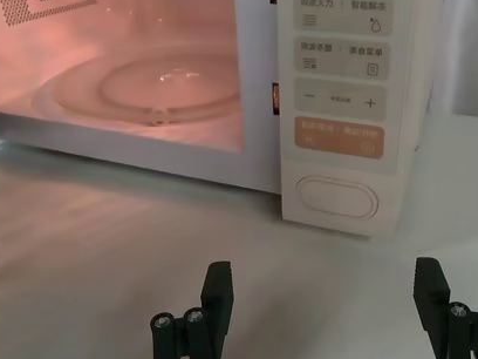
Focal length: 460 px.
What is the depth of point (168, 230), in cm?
35.0
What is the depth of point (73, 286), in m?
0.300
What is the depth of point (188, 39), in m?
0.629
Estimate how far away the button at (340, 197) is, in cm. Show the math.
Actual size ~ 5.6 cm
Endpoints: (297, 190), (378, 204)
Size in pixels = sqrt((378 - 297)**2 + (204 - 190)**2) = 82 px
Distance from the camera = focal length * actual size / size in pixels = 460 * 5.6 / 82 = 31.4 cm
